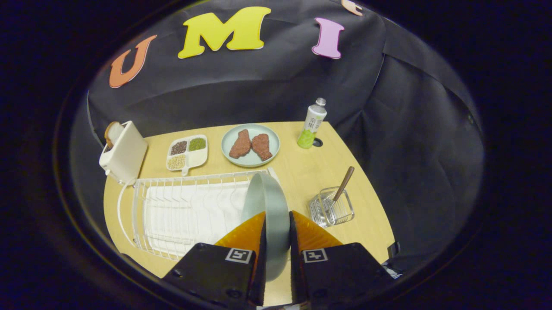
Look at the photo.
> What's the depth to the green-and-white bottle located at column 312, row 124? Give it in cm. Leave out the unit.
42.1
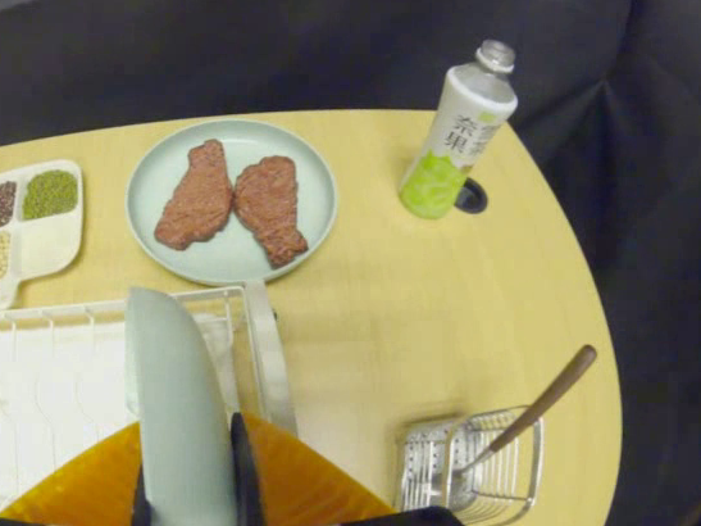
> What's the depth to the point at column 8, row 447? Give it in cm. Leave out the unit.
22.3
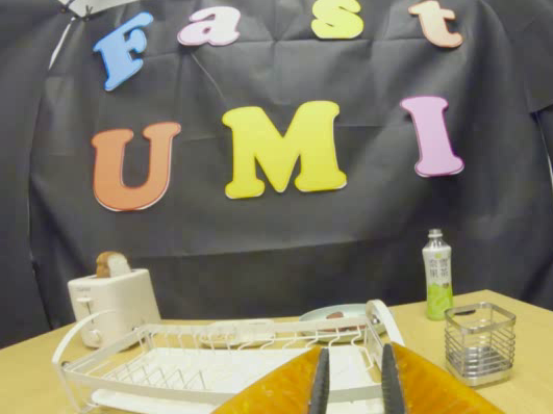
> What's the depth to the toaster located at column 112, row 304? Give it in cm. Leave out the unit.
56.4
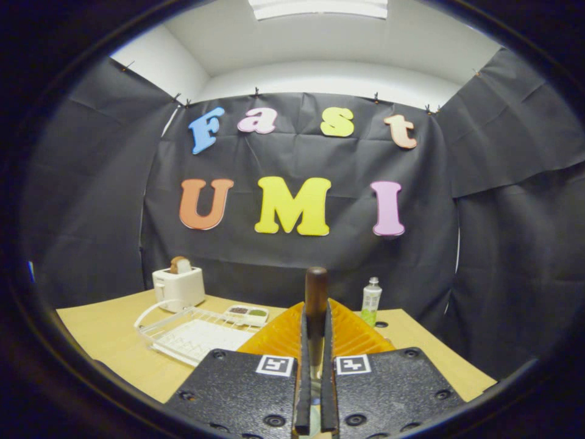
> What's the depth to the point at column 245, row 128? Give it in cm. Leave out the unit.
95.3
